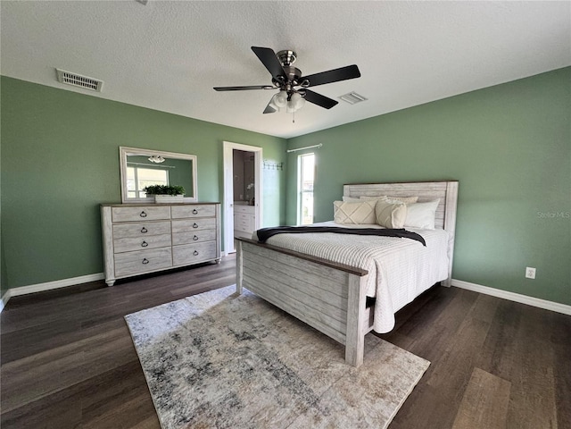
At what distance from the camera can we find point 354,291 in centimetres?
149

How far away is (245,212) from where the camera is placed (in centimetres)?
532

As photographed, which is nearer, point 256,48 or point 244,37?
point 256,48

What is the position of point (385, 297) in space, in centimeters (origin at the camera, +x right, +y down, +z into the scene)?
(70, 57, 157)

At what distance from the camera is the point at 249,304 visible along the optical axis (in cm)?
238

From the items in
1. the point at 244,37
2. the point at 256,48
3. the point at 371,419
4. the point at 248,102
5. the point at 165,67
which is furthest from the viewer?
the point at 248,102

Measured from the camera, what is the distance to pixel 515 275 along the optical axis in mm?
2492

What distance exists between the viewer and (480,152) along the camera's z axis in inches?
105

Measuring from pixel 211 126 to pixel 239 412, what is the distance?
3.94m

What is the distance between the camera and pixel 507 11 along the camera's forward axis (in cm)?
153

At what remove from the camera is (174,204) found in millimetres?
3316

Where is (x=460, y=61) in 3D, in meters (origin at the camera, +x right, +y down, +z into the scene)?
(1.63, -1.42, 2.11)

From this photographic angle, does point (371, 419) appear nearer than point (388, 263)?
Yes

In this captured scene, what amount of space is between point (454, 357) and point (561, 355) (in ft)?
2.58

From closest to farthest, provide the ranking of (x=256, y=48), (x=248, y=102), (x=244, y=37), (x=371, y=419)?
(x=371, y=419) < (x=256, y=48) < (x=244, y=37) < (x=248, y=102)

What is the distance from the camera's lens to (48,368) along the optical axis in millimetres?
1513

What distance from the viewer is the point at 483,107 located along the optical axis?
2.62 meters

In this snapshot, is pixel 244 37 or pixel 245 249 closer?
pixel 244 37

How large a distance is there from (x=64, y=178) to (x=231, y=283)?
2.43 metres

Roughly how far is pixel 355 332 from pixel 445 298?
5.61 feet

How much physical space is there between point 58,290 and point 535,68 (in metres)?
5.69

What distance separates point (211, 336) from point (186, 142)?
3.05 metres

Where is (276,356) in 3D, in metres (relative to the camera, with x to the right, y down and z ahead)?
(-0.07, 1.01, 1.62)
